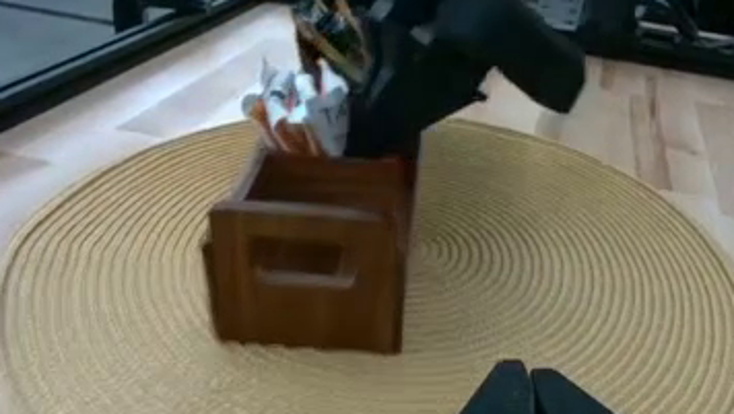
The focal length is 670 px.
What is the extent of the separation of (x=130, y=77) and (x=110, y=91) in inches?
1.11

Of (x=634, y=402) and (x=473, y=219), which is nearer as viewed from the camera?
(x=634, y=402)

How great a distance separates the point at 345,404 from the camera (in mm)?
259

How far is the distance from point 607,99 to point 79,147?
378mm

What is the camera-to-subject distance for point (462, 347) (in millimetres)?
286

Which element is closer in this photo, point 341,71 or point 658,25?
point 341,71

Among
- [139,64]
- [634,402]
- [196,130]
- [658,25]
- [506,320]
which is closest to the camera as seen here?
[634,402]

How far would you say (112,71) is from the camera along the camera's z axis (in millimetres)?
546

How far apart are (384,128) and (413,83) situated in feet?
0.099

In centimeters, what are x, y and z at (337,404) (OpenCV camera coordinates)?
(-1.1, 7.7, 25.8)

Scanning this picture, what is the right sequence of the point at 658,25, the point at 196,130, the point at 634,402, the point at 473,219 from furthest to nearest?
the point at 658,25, the point at 196,130, the point at 473,219, the point at 634,402

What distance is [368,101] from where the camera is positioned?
1.028 ft

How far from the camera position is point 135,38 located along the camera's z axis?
576 millimetres

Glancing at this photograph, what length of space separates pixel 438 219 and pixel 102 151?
209 mm

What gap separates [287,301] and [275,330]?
1.7 cm

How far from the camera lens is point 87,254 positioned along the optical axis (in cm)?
33.9

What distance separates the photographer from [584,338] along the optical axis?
0.289m

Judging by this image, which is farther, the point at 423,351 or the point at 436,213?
the point at 436,213

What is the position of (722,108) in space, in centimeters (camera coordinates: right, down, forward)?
(29.8, -8.5, 53.2)

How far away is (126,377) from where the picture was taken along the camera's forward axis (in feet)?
0.888

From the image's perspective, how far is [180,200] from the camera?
1.255ft

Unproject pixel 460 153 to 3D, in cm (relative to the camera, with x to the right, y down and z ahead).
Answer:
(6.3, -3.5, 44.3)

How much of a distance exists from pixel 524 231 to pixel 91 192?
0.235 meters
